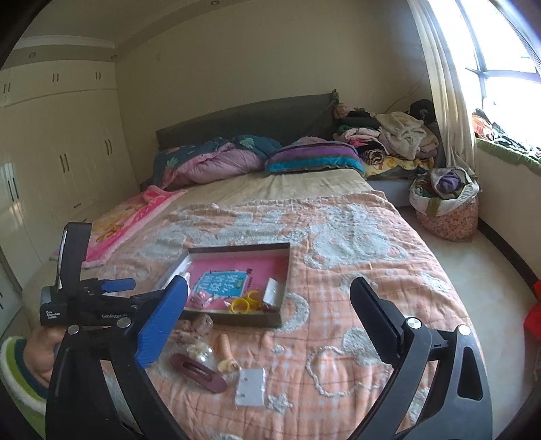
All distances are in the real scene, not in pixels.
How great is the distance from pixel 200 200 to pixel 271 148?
659 mm

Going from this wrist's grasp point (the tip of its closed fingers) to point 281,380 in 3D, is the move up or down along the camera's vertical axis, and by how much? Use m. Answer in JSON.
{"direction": "down", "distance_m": 0.195}

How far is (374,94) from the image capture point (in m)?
1.75

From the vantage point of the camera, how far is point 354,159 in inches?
47.87

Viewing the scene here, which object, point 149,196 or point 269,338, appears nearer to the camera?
point 269,338

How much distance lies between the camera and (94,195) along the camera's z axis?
191.1 centimetres

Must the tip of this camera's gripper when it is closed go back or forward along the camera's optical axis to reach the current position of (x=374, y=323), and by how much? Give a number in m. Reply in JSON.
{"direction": "back", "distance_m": 0.047}

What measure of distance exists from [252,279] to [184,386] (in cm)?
27.9

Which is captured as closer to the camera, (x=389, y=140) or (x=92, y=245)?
(x=92, y=245)

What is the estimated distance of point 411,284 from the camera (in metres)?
0.33

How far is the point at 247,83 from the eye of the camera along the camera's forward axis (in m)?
2.00

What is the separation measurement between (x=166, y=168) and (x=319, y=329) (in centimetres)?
151.6

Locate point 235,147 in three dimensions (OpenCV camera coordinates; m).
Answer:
(-0.254, -0.563, 1.483)

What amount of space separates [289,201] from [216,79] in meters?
2.10

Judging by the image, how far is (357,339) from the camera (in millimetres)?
277

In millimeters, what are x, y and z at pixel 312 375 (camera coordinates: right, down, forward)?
(63, 223, 238)

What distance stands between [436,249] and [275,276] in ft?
4.04

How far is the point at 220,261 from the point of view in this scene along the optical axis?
1.795ft

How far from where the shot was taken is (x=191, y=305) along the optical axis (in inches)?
15.94

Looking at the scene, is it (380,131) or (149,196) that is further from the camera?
(380,131)

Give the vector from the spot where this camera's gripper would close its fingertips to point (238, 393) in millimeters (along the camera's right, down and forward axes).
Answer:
(-45, 212, 92)

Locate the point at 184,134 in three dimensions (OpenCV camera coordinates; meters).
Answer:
(-1.011, -1.037, 2.181)

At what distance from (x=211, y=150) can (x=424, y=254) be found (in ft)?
4.87

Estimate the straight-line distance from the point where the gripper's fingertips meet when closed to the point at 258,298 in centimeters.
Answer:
28.4

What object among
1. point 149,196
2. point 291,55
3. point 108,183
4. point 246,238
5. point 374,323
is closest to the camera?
point 374,323

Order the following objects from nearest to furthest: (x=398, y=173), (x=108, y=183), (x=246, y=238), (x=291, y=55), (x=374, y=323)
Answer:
(x=374, y=323)
(x=246, y=238)
(x=398, y=173)
(x=291, y=55)
(x=108, y=183)

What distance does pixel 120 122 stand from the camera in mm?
2235
